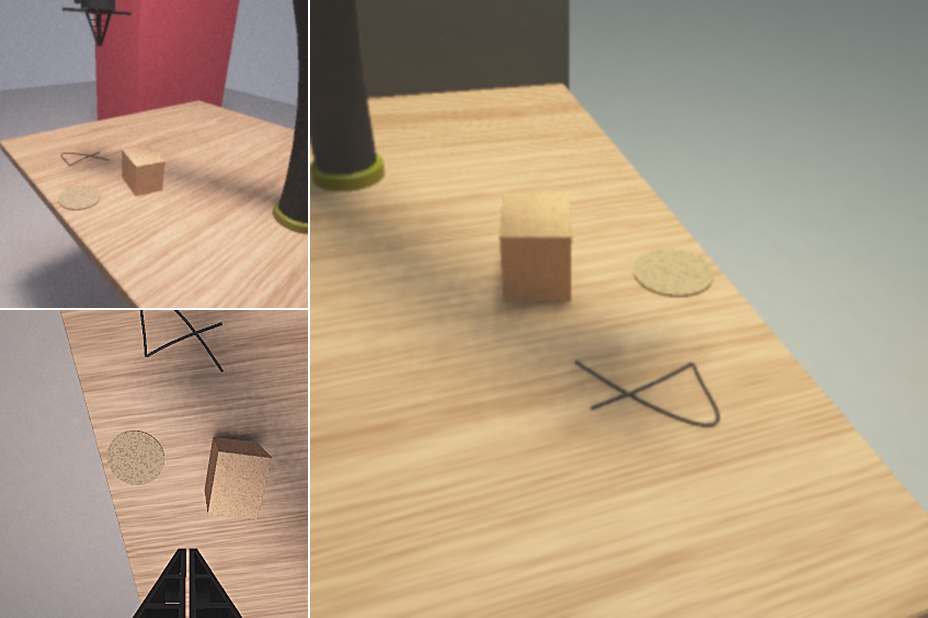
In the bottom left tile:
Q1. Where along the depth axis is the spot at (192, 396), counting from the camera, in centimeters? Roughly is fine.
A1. The spot at (192, 396) sits about 36 centimeters away.

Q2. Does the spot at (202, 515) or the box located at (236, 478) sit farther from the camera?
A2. The more distant is the spot at (202, 515).

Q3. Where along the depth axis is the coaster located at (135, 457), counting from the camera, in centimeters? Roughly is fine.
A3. About 40 centimeters from the camera.

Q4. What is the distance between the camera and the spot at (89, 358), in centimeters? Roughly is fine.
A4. The camera is 36 centimeters from the spot at (89, 358).

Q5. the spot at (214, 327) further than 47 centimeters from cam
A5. No.

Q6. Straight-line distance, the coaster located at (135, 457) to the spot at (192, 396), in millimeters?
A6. Best guess: 126 millimeters.

